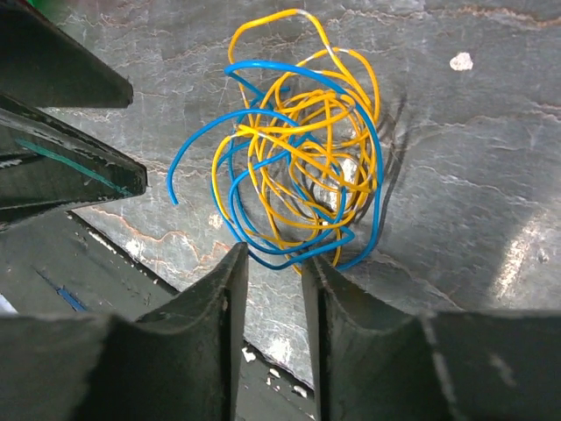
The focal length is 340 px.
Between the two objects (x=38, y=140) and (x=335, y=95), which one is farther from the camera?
(x=335, y=95)

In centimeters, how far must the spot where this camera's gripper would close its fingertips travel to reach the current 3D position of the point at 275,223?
1.7

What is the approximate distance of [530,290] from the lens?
0.113 metres

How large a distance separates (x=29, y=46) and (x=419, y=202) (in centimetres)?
16.9

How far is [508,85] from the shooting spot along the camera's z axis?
0.111m

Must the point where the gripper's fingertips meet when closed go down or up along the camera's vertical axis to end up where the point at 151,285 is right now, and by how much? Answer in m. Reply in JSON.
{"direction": "down", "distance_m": 0.027}

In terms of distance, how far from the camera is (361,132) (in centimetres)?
13.4

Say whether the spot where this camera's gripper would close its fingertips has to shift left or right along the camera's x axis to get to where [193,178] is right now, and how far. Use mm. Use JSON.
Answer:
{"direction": "left", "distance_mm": 44}

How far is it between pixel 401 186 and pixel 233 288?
75 millimetres

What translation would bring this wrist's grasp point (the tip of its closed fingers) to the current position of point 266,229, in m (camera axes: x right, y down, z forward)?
(-0.003, -0.010, 0.014)

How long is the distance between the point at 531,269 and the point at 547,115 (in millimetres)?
50

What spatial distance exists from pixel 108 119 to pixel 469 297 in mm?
219

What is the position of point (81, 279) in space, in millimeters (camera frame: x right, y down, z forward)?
(-142, 49, 246)

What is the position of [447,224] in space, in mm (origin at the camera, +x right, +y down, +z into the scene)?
(61, 5, 124)

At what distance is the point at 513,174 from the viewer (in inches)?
4.43

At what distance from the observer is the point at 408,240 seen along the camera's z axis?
0.431 ft

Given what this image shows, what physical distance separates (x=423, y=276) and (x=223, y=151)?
0.108 metres

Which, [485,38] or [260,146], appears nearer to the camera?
[485,38]

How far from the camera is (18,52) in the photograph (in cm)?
14.0

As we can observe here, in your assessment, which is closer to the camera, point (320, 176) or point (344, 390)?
point (344, 390)

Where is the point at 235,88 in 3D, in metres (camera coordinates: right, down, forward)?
(-0.021, -0.059, 0.164)

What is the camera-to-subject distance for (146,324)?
0.066 meters

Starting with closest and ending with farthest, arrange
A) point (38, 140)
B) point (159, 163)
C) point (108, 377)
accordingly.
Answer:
1. point (108, 377)
2. point (38, 140)
3. point (159, 163)

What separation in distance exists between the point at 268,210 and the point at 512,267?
96 millimetres

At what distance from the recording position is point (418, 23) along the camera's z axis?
0.401ft

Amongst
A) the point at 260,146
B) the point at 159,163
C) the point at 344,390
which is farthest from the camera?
the point at 159,163

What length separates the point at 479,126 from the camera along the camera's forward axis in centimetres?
11.6
